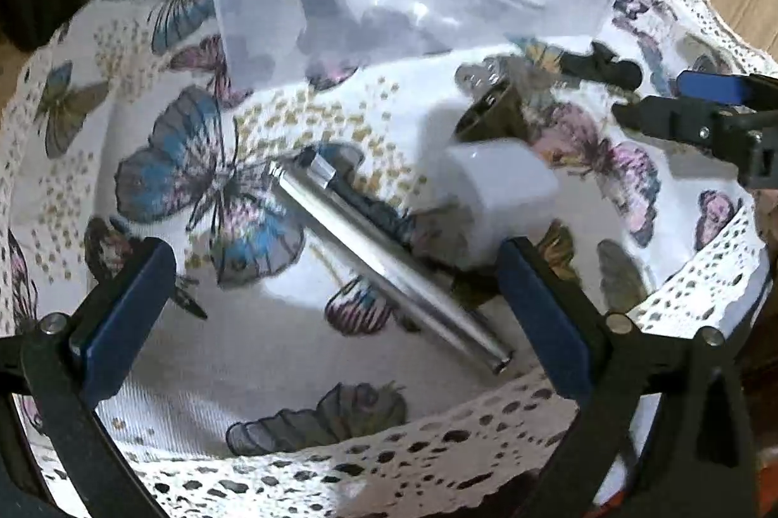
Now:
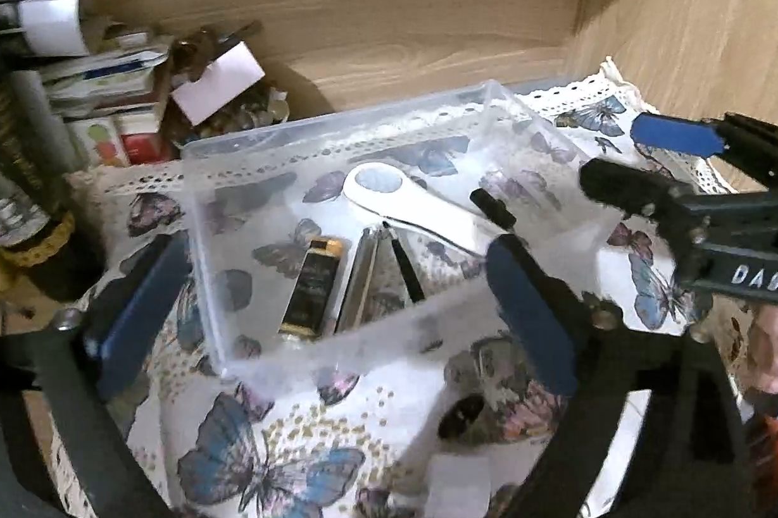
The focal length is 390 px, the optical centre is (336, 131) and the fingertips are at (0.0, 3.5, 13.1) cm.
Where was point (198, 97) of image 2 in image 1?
out of view
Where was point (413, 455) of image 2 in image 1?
[426, 162]
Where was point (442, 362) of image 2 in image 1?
[451, 69]
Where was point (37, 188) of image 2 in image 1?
out of view
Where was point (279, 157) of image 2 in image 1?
out of view
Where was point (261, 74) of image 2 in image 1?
out of view
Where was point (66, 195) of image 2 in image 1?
out of view
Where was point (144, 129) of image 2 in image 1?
out of view
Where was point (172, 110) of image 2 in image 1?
out of view
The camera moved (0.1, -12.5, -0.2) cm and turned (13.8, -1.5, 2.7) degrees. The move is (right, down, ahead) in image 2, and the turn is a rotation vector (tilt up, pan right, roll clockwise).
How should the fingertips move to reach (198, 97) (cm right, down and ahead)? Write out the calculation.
Same point in image 1: out of view, so can't triangulate
Depth by eye ≈ 29.3 cm
Right of the camera ≈ -10.9 cm
Down from the camera ≈ -2.7 cm
From the fingertips = (right, down, depth) - fingertips = (-10.9, -2.7, 29.3) - (0.0, 3.5, 13.1) = (-10.9, -6.2, 16.2) cm
If I closed now, would that point be between the fingertips? no
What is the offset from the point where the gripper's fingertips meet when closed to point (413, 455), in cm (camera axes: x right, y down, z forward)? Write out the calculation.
Same point in image 1: (426, 162)
Lens distortion: too large to triangulate
Depth by eye ≈ 14.9 cm
Right of the camera ≈ 4.1 cm
Down from the camera ≈ 17.1 cm
From the fingertips = (right, down, depth) - fingertips = (4.1, 17.1, 14.9) - (0.0, 3.5, 13.1) = (4.1, 13.6, 1.8) cm
If I closed now, would that point be between the fingertips? no
